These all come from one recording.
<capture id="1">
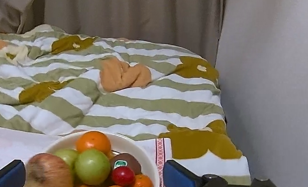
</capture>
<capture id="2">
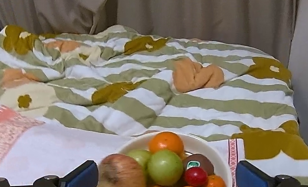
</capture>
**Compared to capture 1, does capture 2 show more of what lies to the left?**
yes

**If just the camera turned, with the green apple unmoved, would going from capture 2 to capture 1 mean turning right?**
yes

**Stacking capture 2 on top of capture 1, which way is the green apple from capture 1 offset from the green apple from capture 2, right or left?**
left

